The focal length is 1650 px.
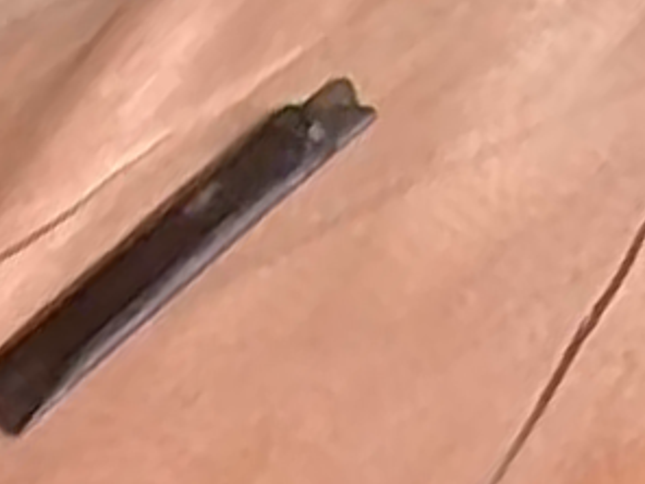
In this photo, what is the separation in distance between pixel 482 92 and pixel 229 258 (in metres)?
0.100

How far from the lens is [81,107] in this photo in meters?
0.521

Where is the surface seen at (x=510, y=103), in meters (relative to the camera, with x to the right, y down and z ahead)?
(0.060, -0.044, 0.538)

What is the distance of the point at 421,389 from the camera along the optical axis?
1.639 ft

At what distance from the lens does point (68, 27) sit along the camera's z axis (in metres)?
0.537

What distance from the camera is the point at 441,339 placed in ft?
1.662

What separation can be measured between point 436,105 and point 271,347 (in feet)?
0.320

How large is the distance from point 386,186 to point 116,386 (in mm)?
107

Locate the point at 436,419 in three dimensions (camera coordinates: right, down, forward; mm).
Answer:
(34, 53, 496)

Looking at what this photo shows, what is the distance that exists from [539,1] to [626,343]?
0.396 ft

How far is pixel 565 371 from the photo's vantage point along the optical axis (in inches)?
19.81

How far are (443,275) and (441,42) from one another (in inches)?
3.20

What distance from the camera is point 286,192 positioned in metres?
0.520

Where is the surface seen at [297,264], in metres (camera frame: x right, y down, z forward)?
(-0.008, 0.007, 0.512)

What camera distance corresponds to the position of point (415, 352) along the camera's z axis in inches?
19.84

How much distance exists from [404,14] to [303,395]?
0.443 feet

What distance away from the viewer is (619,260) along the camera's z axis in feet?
1.699

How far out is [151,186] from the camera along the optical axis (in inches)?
20.27
